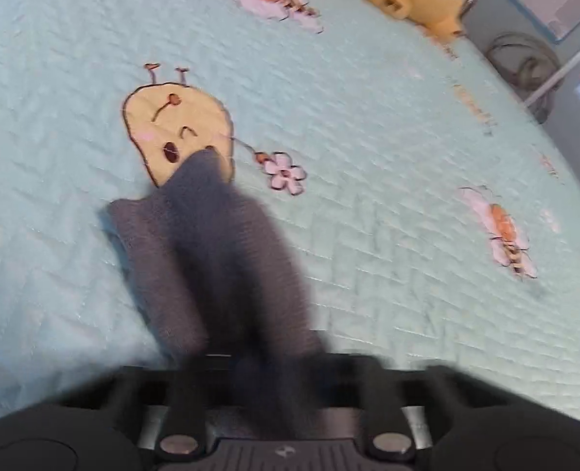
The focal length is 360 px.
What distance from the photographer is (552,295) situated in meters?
0.365

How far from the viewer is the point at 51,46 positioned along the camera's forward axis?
0.174m

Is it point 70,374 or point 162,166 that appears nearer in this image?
point 70,374

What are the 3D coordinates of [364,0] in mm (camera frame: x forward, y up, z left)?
(616, 484, -154)

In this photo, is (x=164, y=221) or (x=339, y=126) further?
(x=339, y=126)

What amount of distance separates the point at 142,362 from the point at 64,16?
0.807ft

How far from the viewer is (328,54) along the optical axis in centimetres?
34.9

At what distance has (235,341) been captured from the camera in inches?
5.27

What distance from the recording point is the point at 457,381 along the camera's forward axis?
8.2 cm

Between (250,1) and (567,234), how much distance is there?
65.7cm

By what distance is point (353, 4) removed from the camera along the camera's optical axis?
536 millimetres

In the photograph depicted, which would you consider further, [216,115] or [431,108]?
[431,108]

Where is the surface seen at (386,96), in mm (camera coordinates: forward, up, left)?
(366, 152, -105)

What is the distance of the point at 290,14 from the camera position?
363mm

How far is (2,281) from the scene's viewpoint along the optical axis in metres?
0.111

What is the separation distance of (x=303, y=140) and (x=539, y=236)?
39.9 centimetres

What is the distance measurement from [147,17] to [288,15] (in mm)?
185

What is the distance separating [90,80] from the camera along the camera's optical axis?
0.179 meters

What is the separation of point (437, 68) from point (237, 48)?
0.462 metres

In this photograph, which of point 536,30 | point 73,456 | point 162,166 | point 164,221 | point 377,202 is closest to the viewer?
point 73,456

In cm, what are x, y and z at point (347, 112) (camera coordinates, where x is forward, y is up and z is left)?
(30.2, 10.8, -5.0)

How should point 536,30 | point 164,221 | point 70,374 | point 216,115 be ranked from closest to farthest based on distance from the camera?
point 70,374
point 164,221
point 216,115
point 536,30

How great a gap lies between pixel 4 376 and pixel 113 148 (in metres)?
0.124
